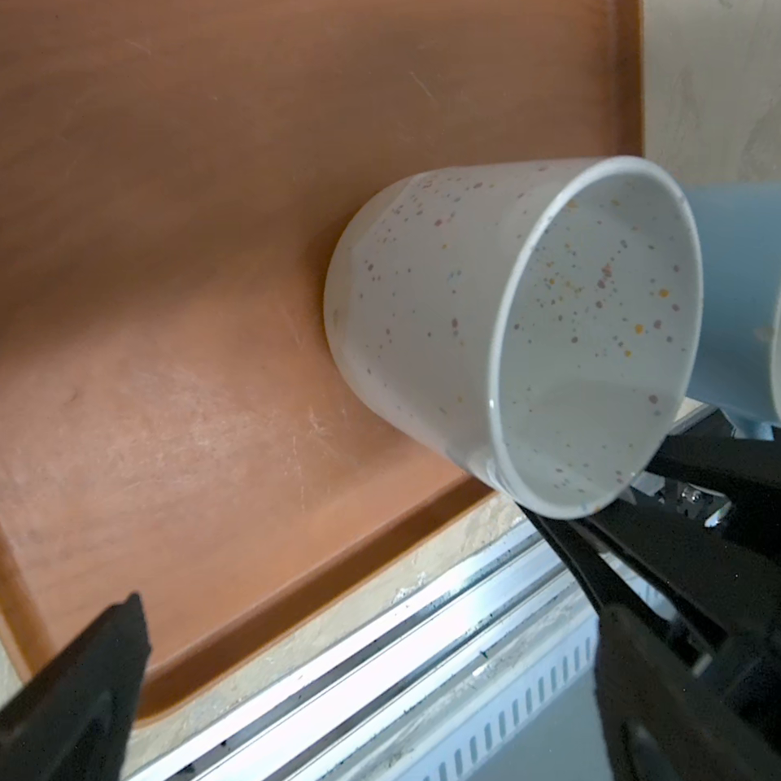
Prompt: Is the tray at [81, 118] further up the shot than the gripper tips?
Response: yes

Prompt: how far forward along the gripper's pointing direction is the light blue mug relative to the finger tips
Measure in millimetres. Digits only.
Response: 113

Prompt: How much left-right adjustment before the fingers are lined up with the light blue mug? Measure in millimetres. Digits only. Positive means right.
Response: 136

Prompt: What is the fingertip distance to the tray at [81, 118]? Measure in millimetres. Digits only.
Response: 143

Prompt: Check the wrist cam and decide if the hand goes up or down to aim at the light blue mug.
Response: up

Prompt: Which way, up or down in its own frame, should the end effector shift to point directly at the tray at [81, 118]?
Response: up

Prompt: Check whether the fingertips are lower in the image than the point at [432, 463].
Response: yes

